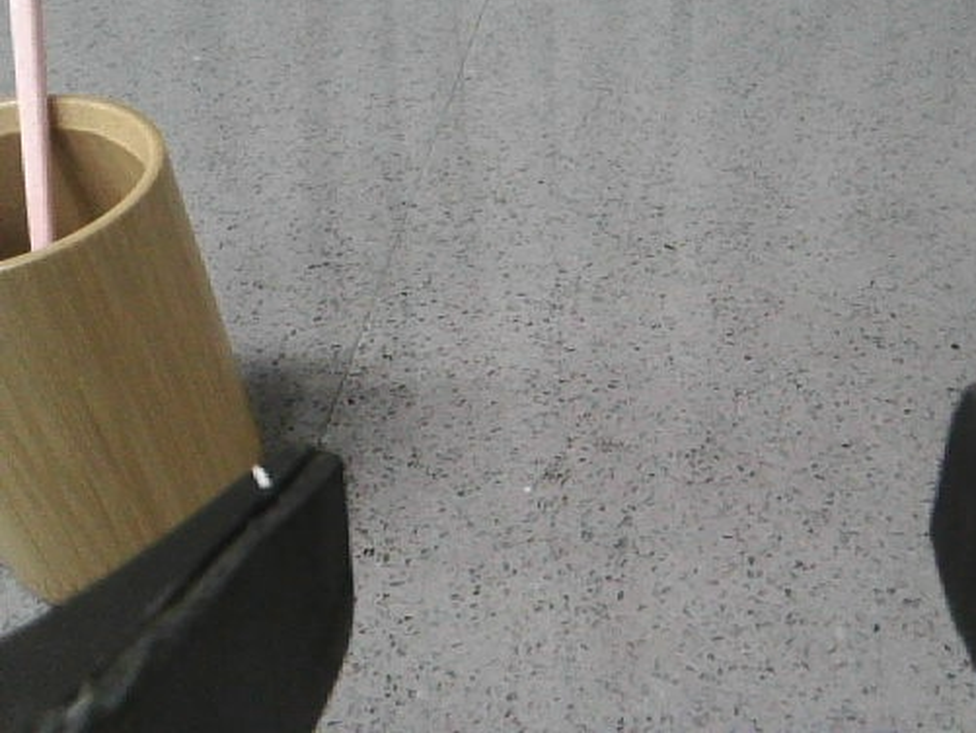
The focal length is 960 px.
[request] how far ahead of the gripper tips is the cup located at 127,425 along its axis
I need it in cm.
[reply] About 12.3 centimetres, forward only.
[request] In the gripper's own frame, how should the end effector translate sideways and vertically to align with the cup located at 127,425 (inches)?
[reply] Go 5.2 inches to the left and 2.5 inches down.
